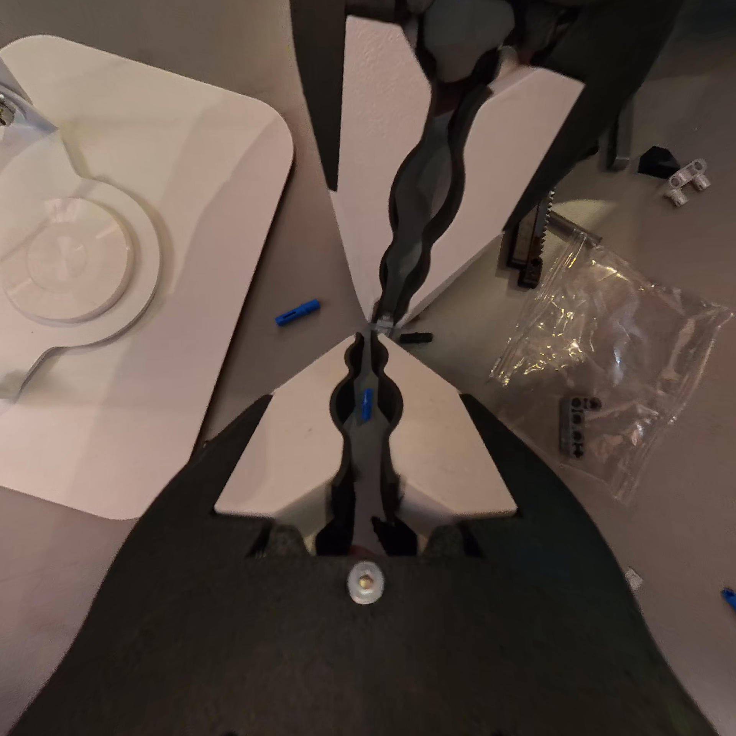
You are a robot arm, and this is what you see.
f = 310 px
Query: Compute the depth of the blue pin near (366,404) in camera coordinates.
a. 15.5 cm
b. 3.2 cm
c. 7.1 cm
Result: a
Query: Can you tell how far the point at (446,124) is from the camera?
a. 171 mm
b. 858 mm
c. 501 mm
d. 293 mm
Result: a
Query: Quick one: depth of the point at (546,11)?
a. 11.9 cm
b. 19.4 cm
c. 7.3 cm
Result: c
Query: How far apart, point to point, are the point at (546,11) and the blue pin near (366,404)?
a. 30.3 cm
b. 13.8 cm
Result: b
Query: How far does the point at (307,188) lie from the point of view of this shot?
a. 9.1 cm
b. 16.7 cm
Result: b
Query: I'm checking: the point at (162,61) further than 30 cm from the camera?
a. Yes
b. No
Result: b
